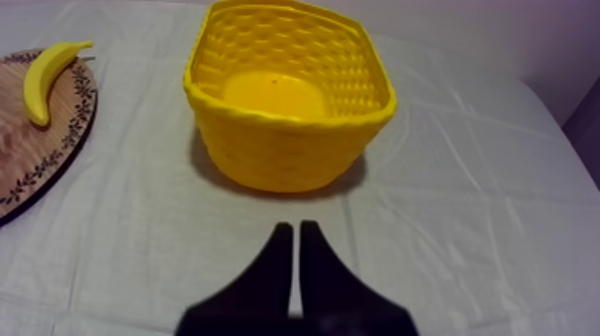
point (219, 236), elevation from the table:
0 cm
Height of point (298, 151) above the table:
7 cm
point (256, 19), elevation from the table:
8 cm
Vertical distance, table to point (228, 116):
10 cm
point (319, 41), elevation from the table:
6 cm
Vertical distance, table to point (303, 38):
6 cm
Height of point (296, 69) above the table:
2 cm
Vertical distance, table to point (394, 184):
0 cm
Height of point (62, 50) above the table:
4 cm
